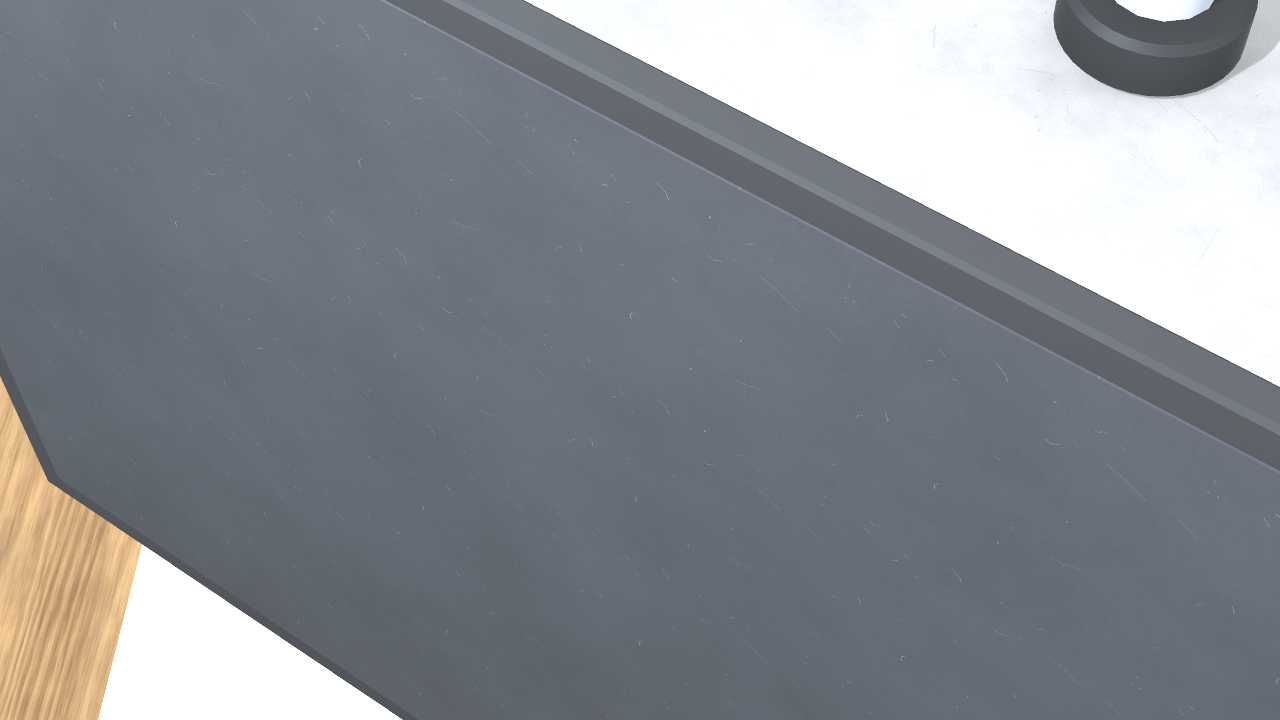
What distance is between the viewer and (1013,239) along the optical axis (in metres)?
0.966

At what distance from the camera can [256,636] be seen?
85.3 cm

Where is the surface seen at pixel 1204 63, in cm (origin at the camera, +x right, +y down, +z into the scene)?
(26.6, -14.0, 99.5)

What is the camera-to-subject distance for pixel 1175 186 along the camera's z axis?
38.68 inches

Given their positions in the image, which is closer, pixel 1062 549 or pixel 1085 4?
pixel 1062 549

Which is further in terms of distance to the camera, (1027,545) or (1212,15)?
(1212,15)

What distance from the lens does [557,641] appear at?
1.787 ft

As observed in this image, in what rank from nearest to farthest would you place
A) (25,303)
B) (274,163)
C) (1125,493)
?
(1125,493) < (274,163) < (25,303)

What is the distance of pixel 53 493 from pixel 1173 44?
3.276 ft

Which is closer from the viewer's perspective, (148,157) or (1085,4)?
(148,157)

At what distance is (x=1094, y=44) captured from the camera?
3.285 feet

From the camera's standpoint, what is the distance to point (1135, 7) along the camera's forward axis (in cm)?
99.5

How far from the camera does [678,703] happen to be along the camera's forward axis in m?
0.525

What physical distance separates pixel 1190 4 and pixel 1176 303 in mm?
149

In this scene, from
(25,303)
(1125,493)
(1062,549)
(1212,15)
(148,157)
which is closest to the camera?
(1125,493)

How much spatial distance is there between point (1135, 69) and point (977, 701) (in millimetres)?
628

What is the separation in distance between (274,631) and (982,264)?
41.4 cm

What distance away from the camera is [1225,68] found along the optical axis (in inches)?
39.73

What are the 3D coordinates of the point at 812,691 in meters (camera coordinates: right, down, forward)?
(0.039, 0.074, 0.473)

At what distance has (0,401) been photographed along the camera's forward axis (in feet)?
5.567

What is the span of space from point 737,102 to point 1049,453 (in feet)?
2.229

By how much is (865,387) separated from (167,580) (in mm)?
557

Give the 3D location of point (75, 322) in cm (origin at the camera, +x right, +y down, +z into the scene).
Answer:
(-15.9, -1.1, 59.6)
